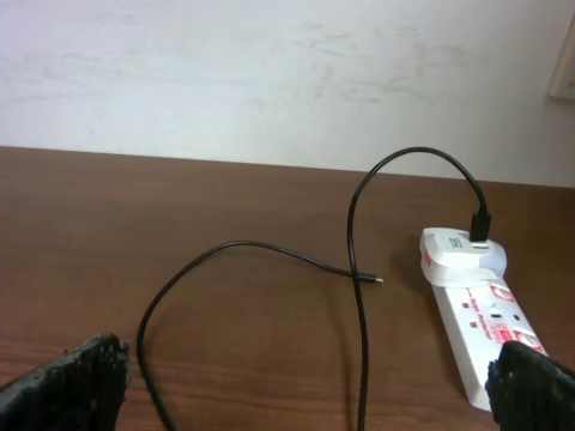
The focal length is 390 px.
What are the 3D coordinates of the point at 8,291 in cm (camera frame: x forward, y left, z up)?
(36.2, 24.8, -6.8)

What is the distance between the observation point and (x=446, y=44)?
1.678 feet

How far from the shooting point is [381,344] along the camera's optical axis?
1.037 ft

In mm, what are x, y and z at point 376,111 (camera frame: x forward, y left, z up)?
(565, -132, 153)

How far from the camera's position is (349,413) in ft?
0.865

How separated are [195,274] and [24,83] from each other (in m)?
0.443

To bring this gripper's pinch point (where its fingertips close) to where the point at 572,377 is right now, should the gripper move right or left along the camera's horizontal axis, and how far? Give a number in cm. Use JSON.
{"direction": "right", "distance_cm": 4.7}

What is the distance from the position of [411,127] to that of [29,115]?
585 millimetres

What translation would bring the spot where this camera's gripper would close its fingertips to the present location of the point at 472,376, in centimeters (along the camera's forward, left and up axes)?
(17.3, -12.6, -8.0)

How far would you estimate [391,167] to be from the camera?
614 mm

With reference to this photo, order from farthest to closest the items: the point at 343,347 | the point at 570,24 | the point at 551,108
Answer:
the point at 551,108
the point at 570,24
the point at 343,347

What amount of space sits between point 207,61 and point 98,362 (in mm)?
536

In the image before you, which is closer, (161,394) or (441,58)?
(161,394)

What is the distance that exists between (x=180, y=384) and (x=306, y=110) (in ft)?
1.366

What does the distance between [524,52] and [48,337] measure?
0.629 metres

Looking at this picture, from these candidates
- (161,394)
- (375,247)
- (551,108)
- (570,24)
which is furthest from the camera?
(551,108)

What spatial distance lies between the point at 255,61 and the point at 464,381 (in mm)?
467

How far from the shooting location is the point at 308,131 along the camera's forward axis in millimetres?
591

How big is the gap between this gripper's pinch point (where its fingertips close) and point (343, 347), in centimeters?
23.2

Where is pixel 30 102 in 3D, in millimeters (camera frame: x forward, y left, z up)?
(610, 387, 171)

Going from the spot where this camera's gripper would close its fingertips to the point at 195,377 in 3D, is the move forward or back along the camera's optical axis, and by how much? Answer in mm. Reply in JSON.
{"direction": "forward", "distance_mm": 191}

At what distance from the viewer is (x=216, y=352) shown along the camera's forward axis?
12.07 inches

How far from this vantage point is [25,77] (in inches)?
23.30

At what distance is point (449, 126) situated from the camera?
563 mm

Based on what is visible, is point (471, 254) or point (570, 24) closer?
point (471, 254)

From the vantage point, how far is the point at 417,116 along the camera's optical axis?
22.10 inches

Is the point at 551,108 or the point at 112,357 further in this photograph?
the point at 551,108
